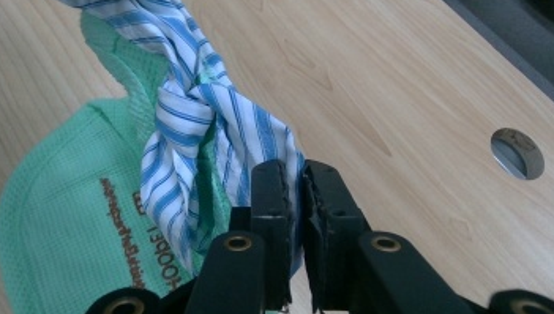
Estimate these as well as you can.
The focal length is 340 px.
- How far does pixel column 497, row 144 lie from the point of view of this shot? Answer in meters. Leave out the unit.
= 0.298
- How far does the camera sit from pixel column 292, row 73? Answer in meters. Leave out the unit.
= 0.284
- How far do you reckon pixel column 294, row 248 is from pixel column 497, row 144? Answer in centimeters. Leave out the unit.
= 27.9
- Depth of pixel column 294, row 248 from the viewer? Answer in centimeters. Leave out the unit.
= 8.9
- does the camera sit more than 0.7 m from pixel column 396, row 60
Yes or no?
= No
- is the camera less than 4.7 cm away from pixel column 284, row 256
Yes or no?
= No
